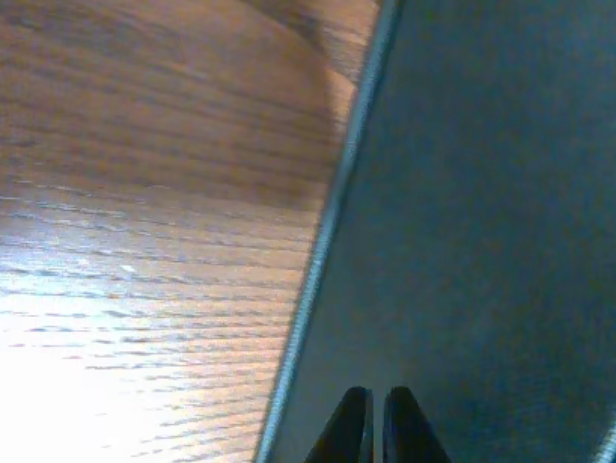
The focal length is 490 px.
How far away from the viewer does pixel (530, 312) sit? 3.0 in
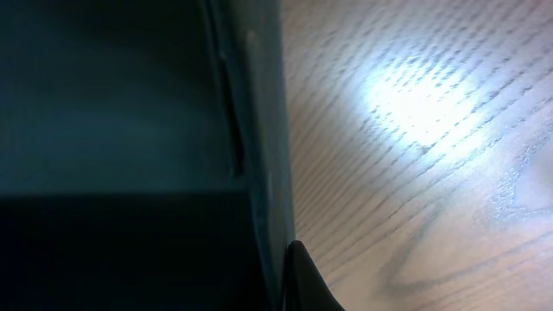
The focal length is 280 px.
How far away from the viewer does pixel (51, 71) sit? 4.9 in
